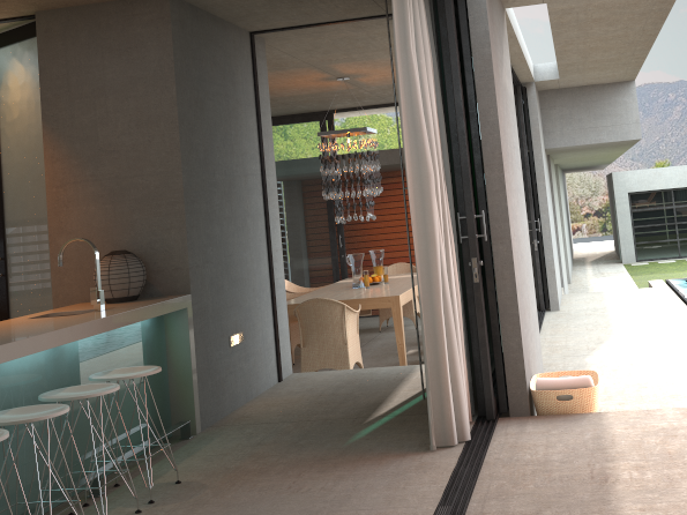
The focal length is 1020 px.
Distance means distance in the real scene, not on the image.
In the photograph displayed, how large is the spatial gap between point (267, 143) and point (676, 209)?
24.2 m

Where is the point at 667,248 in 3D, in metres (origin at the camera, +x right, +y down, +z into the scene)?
(9.79, -0.25, 30.73)

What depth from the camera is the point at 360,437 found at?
6352 mm

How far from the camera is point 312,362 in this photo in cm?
991

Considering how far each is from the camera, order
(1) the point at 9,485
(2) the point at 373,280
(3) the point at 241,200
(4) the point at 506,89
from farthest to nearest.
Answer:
(2) the point at 373,280 → (3) the point at 241,200 → (4) the point at 506,89 → (1) the point at 9,485

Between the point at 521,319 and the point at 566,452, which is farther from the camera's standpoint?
the point at 521,319

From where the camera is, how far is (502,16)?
26.6ft

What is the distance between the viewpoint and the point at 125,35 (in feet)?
22.9

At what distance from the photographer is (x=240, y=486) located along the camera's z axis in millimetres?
5500

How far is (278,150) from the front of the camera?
53.0ft

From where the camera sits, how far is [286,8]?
774 cm

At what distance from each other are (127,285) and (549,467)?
2.96 m

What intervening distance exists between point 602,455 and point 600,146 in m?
12.1

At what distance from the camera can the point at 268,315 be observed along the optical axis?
8583mm

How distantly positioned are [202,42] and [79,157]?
48.9 inches

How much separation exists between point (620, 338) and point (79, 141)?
6678mm

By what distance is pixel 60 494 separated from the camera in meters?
5.28

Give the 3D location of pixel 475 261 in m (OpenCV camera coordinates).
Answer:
(0.81, 0.02, 6.35)

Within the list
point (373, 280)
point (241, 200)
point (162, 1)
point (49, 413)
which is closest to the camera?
point (49, 413)

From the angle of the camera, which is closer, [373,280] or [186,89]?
[186,89]

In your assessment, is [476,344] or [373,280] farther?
[373,280]

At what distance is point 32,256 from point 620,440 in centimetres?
436

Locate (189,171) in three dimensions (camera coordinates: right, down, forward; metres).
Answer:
(-1.06, -0.59, 7.08)
